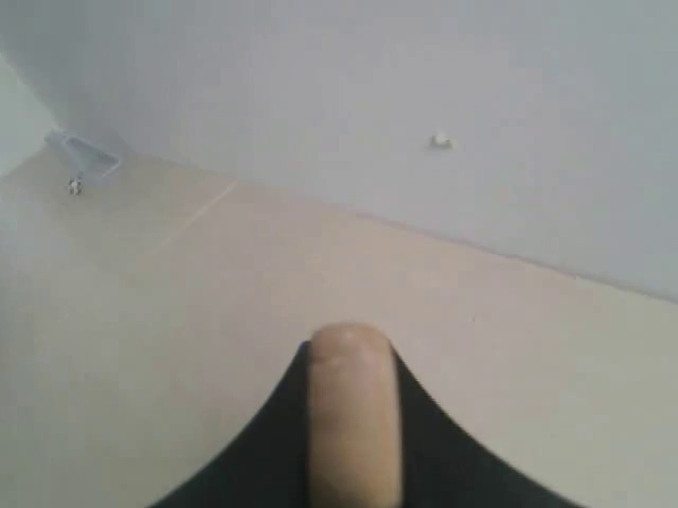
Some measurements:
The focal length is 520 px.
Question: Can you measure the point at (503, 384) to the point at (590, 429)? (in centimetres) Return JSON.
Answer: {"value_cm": 6.9}

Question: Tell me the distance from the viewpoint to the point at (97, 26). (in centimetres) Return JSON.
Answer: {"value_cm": 74.9}

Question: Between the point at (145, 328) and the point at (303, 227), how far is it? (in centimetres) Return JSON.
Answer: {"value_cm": 25.4}

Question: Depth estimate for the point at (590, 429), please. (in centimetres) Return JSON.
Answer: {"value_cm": 35.3}

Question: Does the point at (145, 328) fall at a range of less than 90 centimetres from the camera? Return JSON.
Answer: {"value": true}

